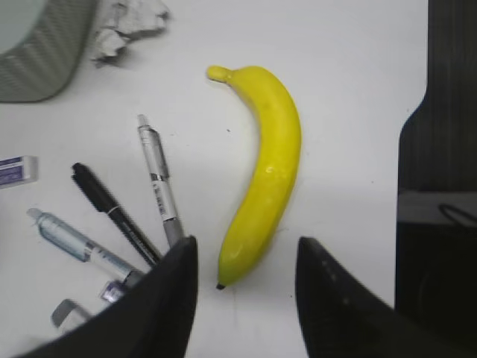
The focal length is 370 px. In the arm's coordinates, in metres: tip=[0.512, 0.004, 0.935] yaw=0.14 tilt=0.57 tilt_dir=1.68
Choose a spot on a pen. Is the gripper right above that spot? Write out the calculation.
Pen: pixel (88, 183)
Where the gripper would land: (239, 256)
Error right in the picture ≈ -0.120 m
Error up in the picture ≈ 0.053 m
Picture right, in the arm's axes = (cos(yaw), sin(yaw)) = (cos(0.14), sin(0.14)) = (0.990, 0.140)
Picture up, in the arm's axes = (-sin(yaw), cos(yaw)) = (-0.140, 0.990)
Move = error right · picture right + error up · picture up = -0.120 · (0.990, 0.140) + 0.053 · (-0.140, 0.990) = (-0.126, 0.036) m
Target = tip + move = (0.512, 0.004) + (-0.126, 0.036) = (0.386, 0.040) m
Length of the move = √((-0.126)² + 0.036²) = 0.131 m
Lined up (within 0.02 m)? 0.131 ≥ 0.02, so no
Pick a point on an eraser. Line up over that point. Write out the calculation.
Eraser: pixel (19, 171)
Where the gripper would land: (239, 256)
Error right in the picture ≈ -0.173 m
Error up in the picture ≈ 0.062 m
Picture right, in the arm's axes = (cos(yaw), sin(yaw)) = (cos(0.14), sin(0.14)) = (0.990, 0.140)
Picture up, in the arm's axes = (-sin(yaw), cos(yaw)) = (-0.140, 0.990)
Move = error right · picture right + error up · picture up = -0.173 · (0.990, 0.140) + 0.062 · (-0.140, 0.990) = (-0.180, 0.037) m
Target = tip + move = (0.512, 0.004) + (-0.180, 0.037) = (0.332, 0.041) m
Length of the move = √((-0.180)² + 0.037²) = 0.184 m
Lined up to begin with (within 0.02 m)? 0.184 ≥ 0.02, so no
